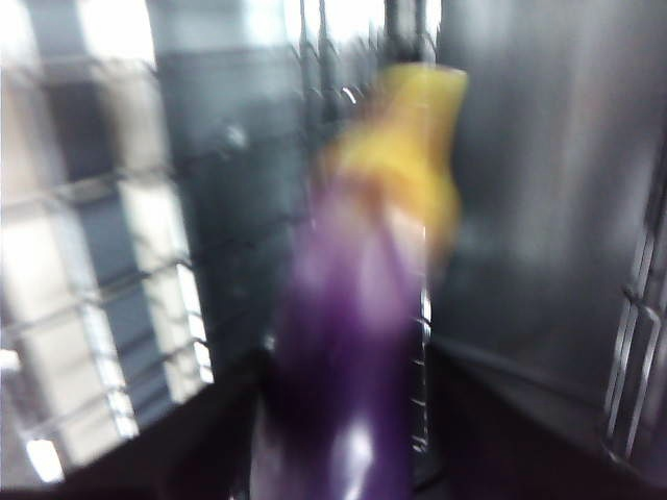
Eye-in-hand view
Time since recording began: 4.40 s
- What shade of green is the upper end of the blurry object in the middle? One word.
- Yellow
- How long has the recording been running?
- 4.40 s
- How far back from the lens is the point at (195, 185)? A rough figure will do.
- 20 cm or so.
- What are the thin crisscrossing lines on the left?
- They are metal wires forming a grid.
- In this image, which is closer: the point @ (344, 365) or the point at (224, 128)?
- I'd say the point @ (344, 365).
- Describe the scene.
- A blurry object, purple below and yellow at the top, is in the middle of the view. Thin metal wires run across the left and appear on the right, with a smooth grey surface behind. Bright light comes in from the left and top.
